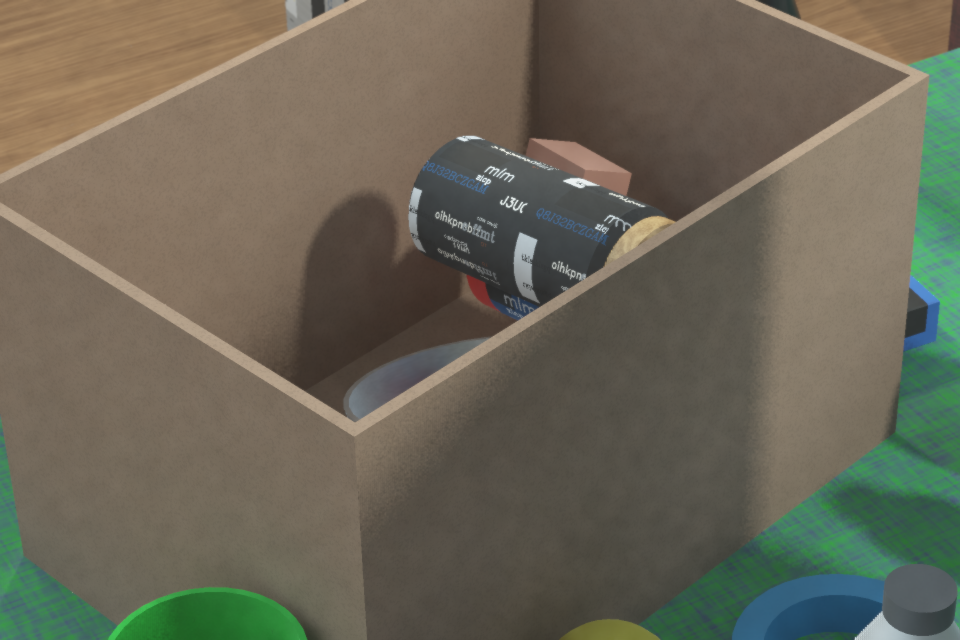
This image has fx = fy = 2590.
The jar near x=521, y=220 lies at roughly 1.25 m from the camera.
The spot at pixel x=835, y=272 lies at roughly 1.26 m from the camera.
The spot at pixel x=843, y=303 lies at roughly 1.28 m from the camera.
